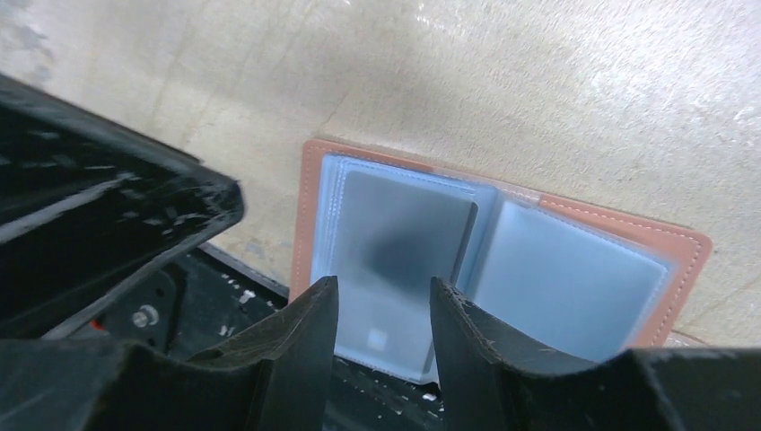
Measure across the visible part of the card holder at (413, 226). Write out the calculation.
Real span ≈ 13.7 cm
Opposite edges: (312, 255), (643, 322)
Span in the image = sqrt((643 - 312)^2 + (322 - 255)^2) = 338 px
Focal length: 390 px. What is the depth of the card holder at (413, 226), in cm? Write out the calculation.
Distance = focal length * real span / span in the image = 390 * 13.7 / 338 = 15.8 cm
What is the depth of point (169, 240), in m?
0.10
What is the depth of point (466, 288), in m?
0.16
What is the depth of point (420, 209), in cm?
15.6
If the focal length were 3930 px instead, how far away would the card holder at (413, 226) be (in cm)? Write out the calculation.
Distance = focal length * real span / span in the image = 3930 * 13.7 / 338 = 159.3 cm
